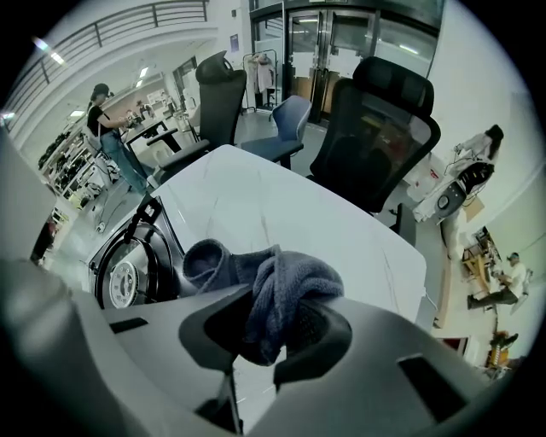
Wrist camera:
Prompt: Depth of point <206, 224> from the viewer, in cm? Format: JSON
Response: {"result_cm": 24.8}

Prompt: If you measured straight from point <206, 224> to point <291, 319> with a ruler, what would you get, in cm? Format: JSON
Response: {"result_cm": 23.4}

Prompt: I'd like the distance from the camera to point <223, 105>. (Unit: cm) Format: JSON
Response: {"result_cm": 55.1}

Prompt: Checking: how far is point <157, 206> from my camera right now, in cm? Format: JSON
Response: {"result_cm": 16.6}

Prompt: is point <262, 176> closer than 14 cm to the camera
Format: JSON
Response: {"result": false}

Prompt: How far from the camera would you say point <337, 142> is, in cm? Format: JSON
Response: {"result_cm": 55.3}

